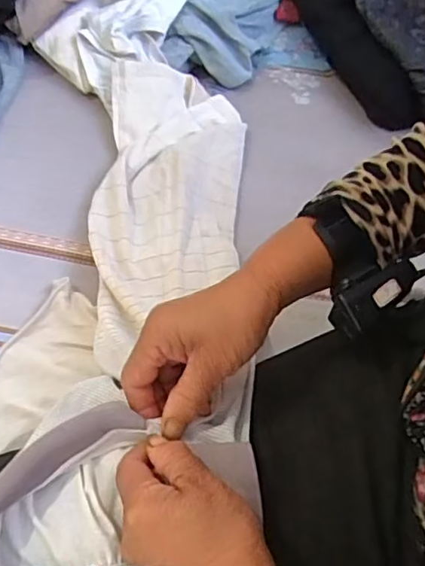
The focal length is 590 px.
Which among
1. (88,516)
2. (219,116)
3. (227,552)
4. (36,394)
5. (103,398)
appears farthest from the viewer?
(219,116)

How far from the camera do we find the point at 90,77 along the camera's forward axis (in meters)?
0.768

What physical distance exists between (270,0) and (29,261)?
1.557ft

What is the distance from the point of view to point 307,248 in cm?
40.1

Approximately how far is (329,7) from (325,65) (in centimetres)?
7.8

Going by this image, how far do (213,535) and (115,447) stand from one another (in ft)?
0.356

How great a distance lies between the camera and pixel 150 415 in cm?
41.0

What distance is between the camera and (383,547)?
15.67 inches

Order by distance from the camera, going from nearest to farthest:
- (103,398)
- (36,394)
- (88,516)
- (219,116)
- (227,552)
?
(227,552), (88,516), (103,398), (36,394), (219,116)

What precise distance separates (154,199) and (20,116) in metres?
0.239

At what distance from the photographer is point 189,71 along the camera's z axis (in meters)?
0.772

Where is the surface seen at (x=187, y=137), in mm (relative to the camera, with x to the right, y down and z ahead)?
(-28, -169, 692)

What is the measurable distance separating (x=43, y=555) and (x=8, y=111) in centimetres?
55.9

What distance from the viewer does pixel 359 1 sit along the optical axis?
741 mm

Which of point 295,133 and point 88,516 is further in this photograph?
point 295,133

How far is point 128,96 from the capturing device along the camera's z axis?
73.6cm

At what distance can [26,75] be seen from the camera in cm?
78.4

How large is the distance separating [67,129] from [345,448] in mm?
539

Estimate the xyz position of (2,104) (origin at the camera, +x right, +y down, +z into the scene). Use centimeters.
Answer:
(-25.8, -22.1, 75.5)

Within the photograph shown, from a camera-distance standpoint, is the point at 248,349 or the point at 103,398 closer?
the point at 248,349

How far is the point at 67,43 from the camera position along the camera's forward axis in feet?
2.556

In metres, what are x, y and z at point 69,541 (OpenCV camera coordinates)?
(-0.088, 0.161, 0.373)

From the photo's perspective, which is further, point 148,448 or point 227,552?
point 148,448
